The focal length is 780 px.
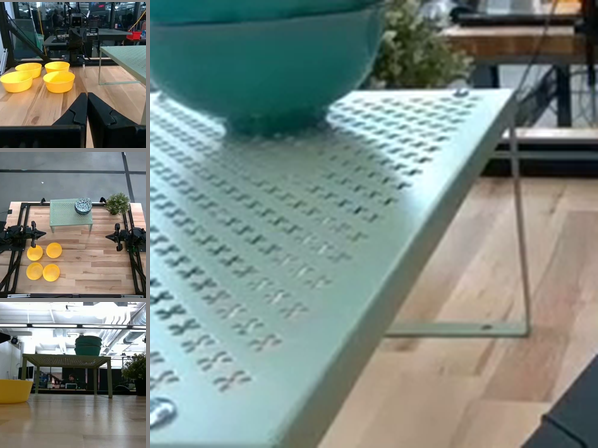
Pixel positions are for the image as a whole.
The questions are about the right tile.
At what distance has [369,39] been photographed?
1.248ft

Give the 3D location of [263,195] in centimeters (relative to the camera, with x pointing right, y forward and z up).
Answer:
(-3.7, 30.3, 1.0)

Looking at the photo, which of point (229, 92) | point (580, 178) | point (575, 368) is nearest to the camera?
point (229, 92)

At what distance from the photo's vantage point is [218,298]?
0.220 meters

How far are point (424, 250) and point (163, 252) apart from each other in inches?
3.01

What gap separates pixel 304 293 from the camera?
0.215 metres

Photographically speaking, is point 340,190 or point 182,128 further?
point 182,128

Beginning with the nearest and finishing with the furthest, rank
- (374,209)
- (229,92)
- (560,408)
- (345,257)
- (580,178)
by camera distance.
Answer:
(560,408) < (345,257) < (374,209) < (229,92) < (580,178)

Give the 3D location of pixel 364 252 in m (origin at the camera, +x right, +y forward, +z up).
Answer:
(-0.002, 0.236, -0.008)

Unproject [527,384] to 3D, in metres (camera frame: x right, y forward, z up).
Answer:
(0.085, 0.430, -0.090)

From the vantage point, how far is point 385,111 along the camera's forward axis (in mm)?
418

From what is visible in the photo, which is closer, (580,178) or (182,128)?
(182,128)

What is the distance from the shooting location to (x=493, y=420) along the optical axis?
0.405 meters

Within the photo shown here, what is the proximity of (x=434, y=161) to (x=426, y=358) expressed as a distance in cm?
19.1

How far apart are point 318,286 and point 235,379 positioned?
4.8cm

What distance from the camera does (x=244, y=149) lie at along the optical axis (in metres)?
0.368

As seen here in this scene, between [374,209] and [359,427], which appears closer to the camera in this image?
[374,209]

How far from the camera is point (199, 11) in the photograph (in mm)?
353

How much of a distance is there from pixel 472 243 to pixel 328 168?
328 mm

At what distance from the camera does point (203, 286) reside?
0.228 metres

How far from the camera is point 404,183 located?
0.971ft

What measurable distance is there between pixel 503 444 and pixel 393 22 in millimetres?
409

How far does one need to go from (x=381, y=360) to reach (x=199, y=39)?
217 millimetres
